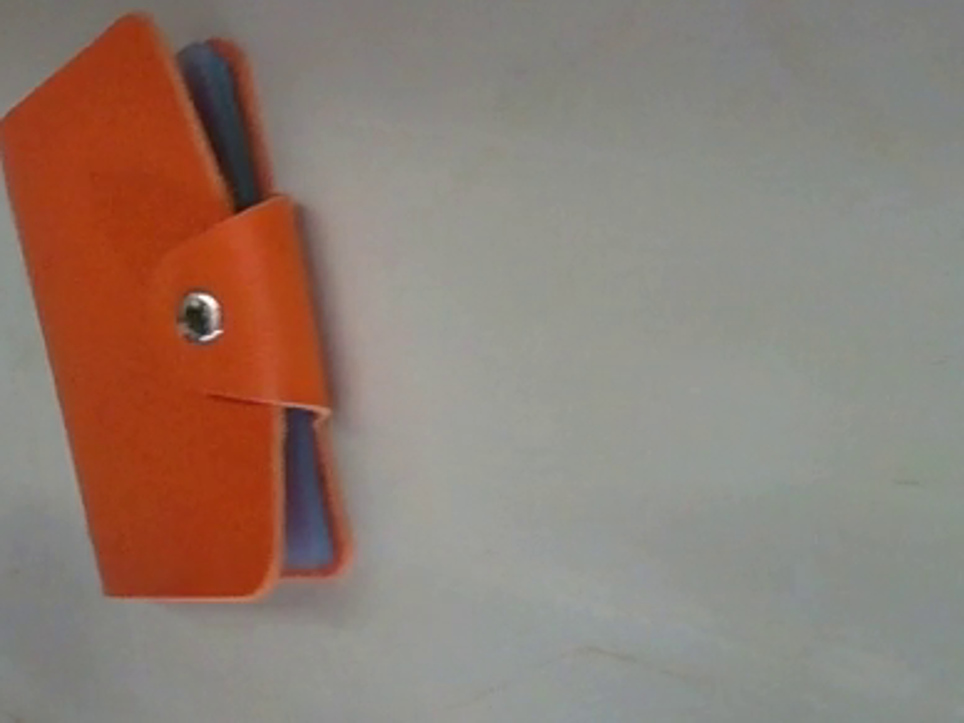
<question>Longest side of the card holder at column 170, row 277 — how long? Answer in a sentence.</question>
<answer>In real life, the card holder at column 170, row 277 is about 10.2 centimetres long.</answer>
